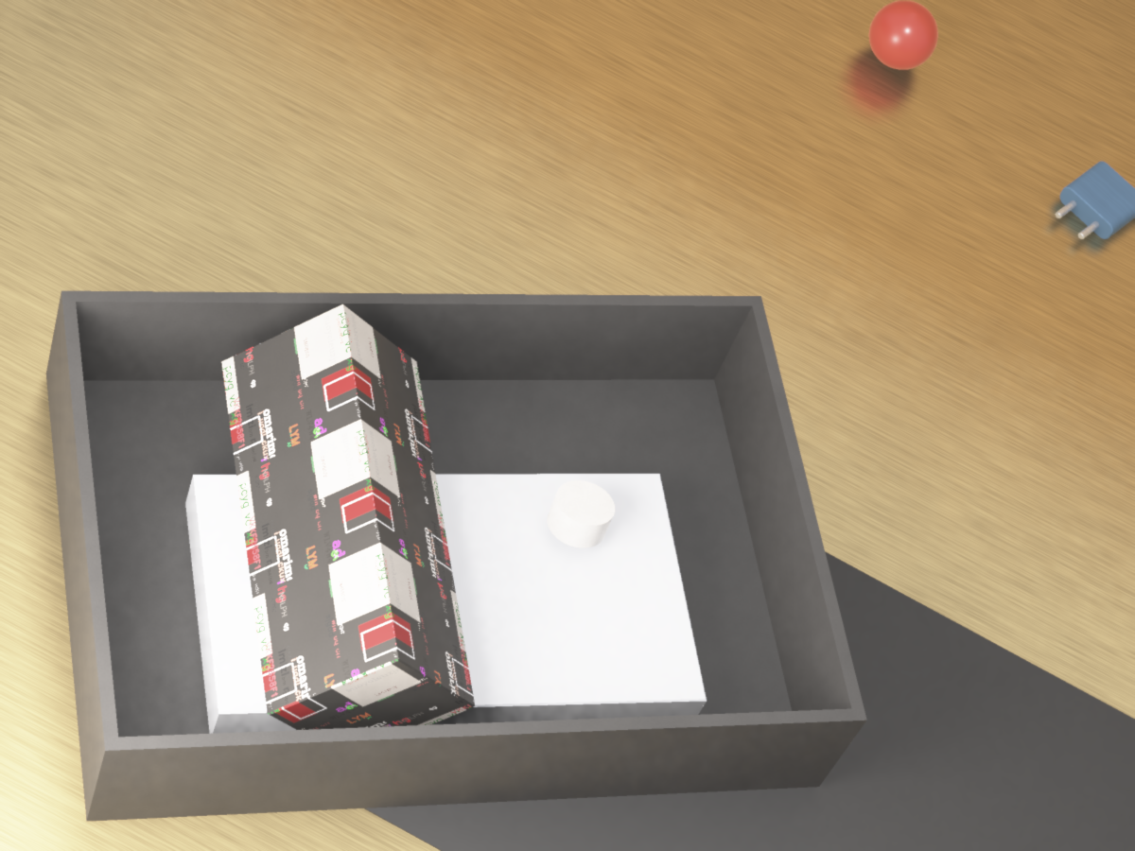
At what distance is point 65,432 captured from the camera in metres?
1.45

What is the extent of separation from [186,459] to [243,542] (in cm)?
7.7

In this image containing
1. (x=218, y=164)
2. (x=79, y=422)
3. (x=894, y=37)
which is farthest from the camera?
(x=894, y=37)

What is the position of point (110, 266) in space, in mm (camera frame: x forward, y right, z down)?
(1574, -249, -87)

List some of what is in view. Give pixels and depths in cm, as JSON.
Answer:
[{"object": "box", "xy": [344, 530], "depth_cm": 140.5}]

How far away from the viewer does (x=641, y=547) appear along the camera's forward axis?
1518 mm

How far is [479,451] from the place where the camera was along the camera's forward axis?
156.2cm

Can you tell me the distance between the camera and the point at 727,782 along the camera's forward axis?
147.9cm

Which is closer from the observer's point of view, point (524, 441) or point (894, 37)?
point (524, 441)

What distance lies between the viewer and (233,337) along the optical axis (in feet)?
4.96

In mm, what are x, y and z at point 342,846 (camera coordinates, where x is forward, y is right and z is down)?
(1417, -110, 207)

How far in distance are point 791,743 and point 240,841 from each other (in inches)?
10.97

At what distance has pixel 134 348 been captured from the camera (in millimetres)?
1506

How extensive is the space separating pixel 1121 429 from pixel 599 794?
1.393 feet

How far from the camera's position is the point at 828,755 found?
1.47 metres

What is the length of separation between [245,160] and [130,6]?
4.90 inches

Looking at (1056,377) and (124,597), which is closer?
(124,597)

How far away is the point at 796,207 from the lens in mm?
1723
